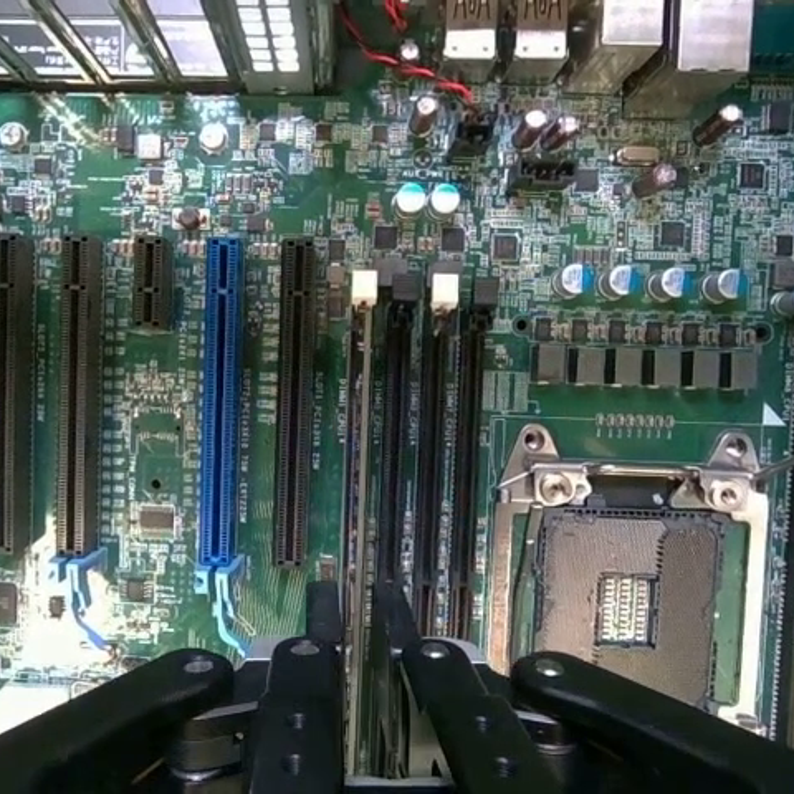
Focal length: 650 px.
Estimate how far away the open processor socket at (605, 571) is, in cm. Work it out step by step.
Actual size ~ 7.8 cm
Endpoints: (490, 566), (766, 580)
Apparent size = sqrt((766 - 490)**2 + (580 - 566)**2) = 276 px
Depth = focal length * actual size / apparent size = 650 * 7.8 / 276 = 18.4 cm
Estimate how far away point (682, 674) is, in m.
0.182
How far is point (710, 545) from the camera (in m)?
0.180
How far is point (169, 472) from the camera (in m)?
0.189
